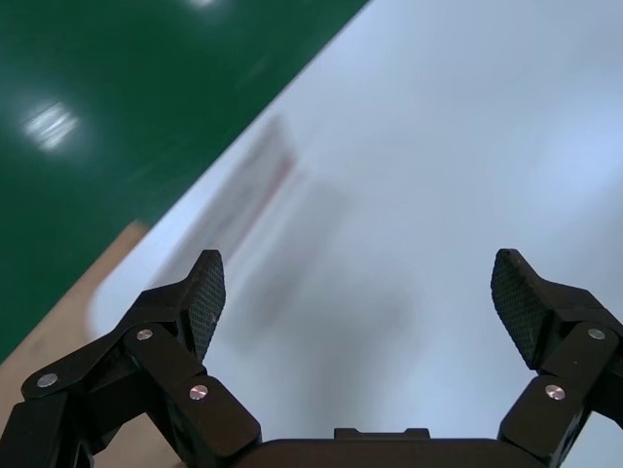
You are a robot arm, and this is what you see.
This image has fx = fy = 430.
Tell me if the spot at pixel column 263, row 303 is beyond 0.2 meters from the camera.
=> yes
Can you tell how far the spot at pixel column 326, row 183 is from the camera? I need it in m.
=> 0.439 meters
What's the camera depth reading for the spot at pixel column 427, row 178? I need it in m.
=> 0.436 meters
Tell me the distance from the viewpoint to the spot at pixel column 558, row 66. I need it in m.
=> 0.455 meters
